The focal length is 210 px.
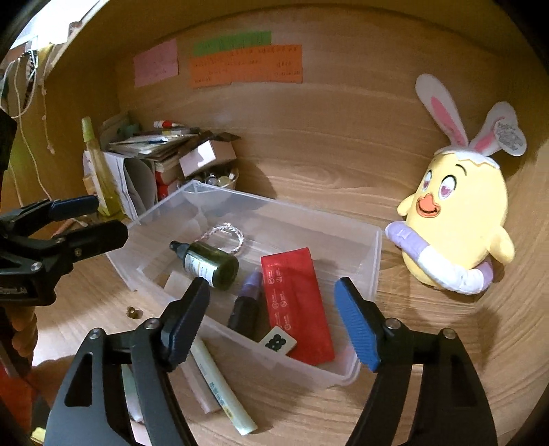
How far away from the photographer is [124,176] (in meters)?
0.264

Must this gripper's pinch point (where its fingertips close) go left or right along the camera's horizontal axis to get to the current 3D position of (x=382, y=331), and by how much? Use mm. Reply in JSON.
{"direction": "right", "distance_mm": 43}

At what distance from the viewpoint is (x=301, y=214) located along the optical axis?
0.234 meters

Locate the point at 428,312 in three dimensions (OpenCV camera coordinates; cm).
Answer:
(19.2, 10.3, 18.9)

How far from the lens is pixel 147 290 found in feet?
0.652

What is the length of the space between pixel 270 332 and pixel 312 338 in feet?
0.129

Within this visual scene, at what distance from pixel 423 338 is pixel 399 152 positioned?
28.6 centimetres

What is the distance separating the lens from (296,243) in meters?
0.267

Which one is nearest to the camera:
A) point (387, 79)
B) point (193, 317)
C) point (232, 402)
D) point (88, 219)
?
point (193, 317)

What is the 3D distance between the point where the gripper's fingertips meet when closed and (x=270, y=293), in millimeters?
82

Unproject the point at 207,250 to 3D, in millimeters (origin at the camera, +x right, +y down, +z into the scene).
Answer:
(-69, 25, 223)

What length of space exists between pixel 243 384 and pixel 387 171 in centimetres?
33.6

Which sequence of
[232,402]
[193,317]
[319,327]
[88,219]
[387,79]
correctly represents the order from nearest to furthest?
[193,317]
[232,402]
[319,327]
[387,79]
[88,219]

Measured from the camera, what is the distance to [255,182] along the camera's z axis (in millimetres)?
386

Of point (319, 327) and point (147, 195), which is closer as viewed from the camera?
point (319, 327)

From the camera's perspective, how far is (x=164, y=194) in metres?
0.340

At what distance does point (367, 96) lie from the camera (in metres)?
0.235

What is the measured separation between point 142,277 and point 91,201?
0.097 m

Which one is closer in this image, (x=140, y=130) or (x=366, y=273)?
(x=366, y=273)

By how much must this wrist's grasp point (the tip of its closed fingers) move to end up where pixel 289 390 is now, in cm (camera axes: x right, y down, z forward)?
(1.6, 10.5, 1.5)

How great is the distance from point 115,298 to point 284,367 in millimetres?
228

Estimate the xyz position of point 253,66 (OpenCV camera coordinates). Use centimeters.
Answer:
(-2.7, -25.4, 26.1)

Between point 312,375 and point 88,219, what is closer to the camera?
point 312,375

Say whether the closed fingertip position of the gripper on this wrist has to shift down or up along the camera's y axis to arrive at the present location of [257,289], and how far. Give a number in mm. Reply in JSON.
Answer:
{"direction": "down", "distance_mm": 26}

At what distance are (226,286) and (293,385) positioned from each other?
0.415ft

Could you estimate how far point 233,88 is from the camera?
0.294 metres

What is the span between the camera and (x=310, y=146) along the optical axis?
313mm
